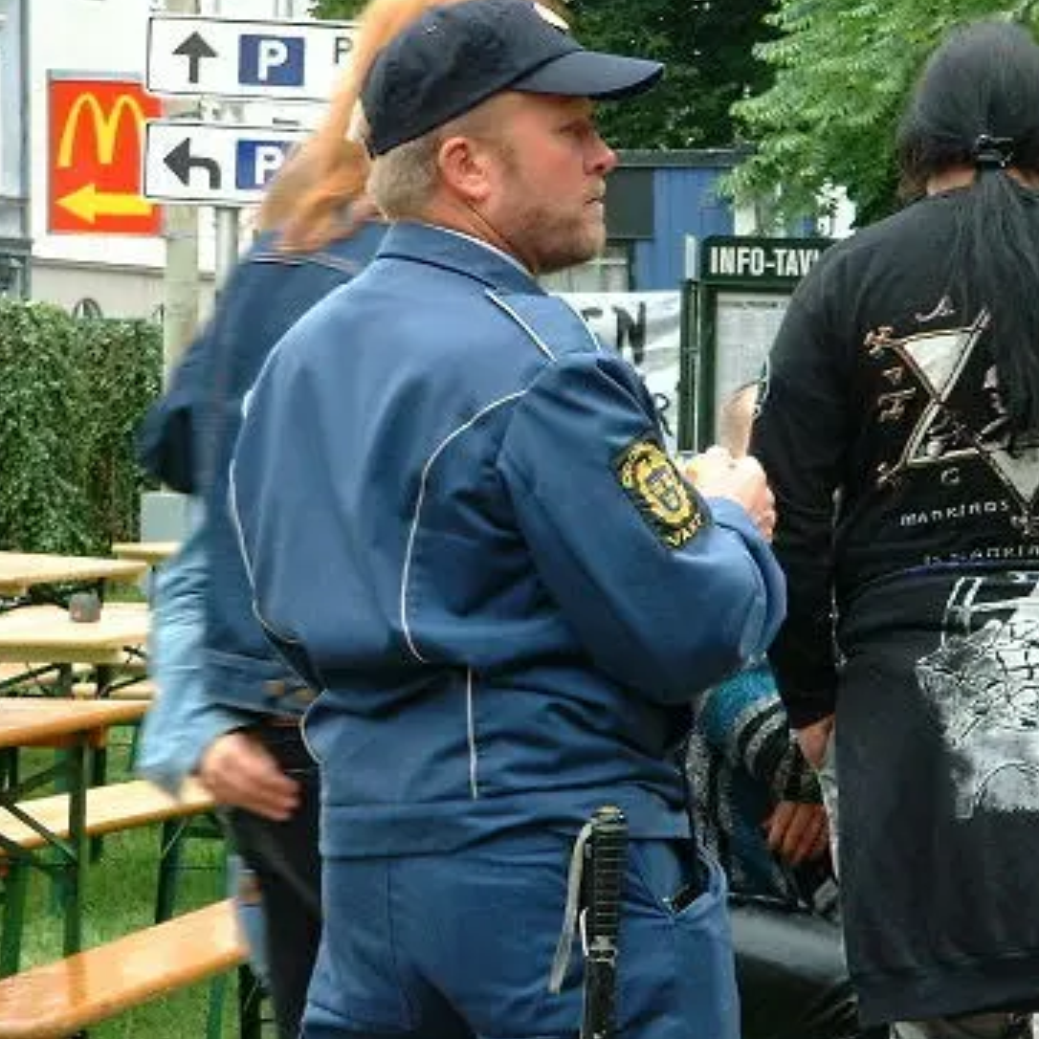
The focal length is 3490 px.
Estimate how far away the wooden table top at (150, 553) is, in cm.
1703.1
